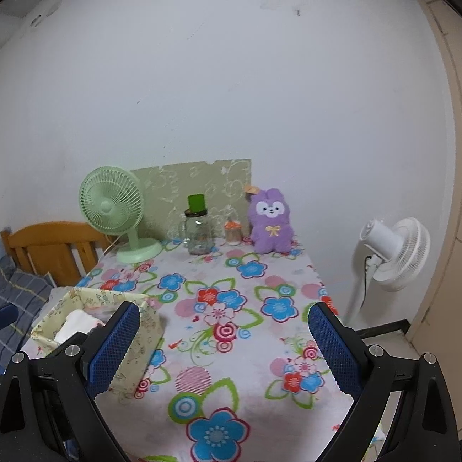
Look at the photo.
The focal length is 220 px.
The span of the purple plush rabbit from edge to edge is 12 centimeters.
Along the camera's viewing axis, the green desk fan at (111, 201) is 55 centimeters out.
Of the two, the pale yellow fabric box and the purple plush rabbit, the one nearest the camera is the pale yellow fabric box.
